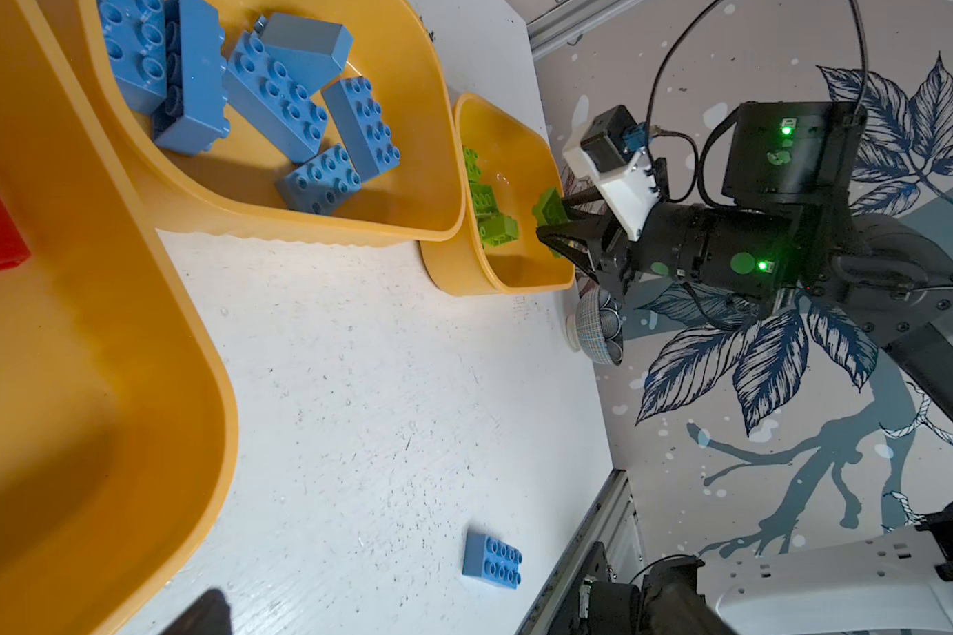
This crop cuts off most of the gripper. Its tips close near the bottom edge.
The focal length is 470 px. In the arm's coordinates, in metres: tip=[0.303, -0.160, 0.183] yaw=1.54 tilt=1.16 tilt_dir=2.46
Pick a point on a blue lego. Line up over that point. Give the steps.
Blue lego: pixel (191, 124)
Going straight down, the gripper lands at: (177, 580)
Error right in the image ~ -0.014 m, after correcting for the viewing angle (in raw pixels, the point is right of the landing spot)
Error up in the image ~ 0.181 m
Image right, in the arm's axes = (cos(yaw), sin(yaw)) = (cos(1.54), sin(1.54)) = (0.031, 1.000)
Image up, in the arm's axes = (-sin(yaw), cos(yaw)) = (-1.000, 0.031)
Move = error right * image right + error up * image up = -0.014 * (0.031, 1.000) + 0.181 * (-1.000, 0.031) = (-0.181, -0.008) m
Goal = tip + move = (0.303, -0.160) + (-0.181, -0.008) = (0.122, -0.168) m
Length of the move = sqrt((-0.181)**2 + (-0.008)**2) = 0.181 m
Already lined up (within 0.02 m)? 0.181 >= 0.02, so no
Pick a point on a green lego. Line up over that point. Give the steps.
Green lego: pixel (498, 227)
Going straight down, the gripper lands at: (177, 580)
Error right in the image ~ 0.290 m
Error up in the image ~ 0.288 m
Image right, in the arm's axes = (cos(yaw), sin(yaw)) = (cos(1.54), sin(1.54)) = (0.031, 1.000)
Image up, in the arm's axes = (-sin(yaw), cos(yaw)) = (-1.000, 0.031)
Move = error right * image right + error up * image up = 0.290 * (0.031, 1.000) + 0.288 * (-1.000, 0.031) = (-0.279, 0.299) m
Goal = tip + move = (0.303, -0.160) + (-0.279, 0.299) = (0.024, 0.139) m
Length of the move = sqrt((-0.279)**2 + 0.299**2) = 0.409 m
Already lined up (within 0.02 m)? 0.409 >= 0.02, so no
